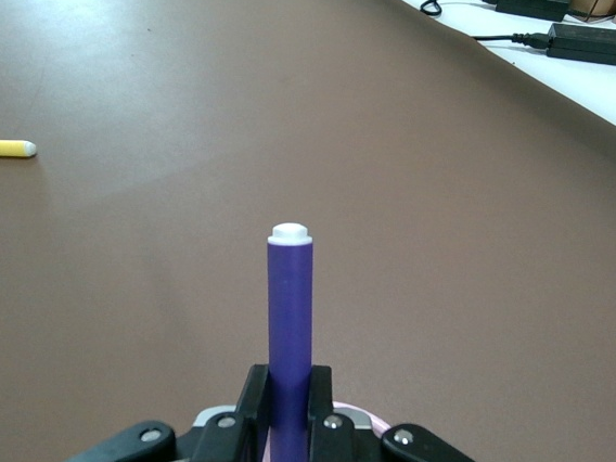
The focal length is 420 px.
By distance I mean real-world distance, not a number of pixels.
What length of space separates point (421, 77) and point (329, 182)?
9.08 inches

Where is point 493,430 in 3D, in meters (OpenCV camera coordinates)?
(0.119, 0.127, 0.263)

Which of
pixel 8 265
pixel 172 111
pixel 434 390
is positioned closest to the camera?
pixel 434 390

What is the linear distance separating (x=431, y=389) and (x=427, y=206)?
0.17 meters

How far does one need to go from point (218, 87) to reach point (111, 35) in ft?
0.72

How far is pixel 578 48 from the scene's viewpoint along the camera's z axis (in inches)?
22.37

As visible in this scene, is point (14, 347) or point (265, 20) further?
point (265, 20)

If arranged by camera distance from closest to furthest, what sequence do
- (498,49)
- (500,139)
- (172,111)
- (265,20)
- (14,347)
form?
(14,347) → (500,139) → (172,111) → (498,49) → (265,20)

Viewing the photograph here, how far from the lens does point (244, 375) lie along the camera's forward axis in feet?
0.94

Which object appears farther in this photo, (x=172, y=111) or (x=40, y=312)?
(x=172, y=111)

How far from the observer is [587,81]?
21.33 inches

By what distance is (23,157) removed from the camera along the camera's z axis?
0.43 meters

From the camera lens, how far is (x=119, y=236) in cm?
36.6

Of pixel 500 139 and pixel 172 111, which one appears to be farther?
pixel 172 111

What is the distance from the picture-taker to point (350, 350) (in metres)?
0.30

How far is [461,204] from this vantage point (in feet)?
1.28

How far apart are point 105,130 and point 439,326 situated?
39.7 cm

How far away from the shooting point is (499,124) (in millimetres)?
471

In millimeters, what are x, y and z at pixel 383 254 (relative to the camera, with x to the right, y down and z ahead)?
(63, 20, 353)

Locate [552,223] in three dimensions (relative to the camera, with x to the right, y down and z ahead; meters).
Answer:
(0.222, -0.006, 0.374)

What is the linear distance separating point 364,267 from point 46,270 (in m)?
0.26

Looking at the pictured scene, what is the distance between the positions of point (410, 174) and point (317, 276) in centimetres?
15.4

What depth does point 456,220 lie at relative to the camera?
0.38m
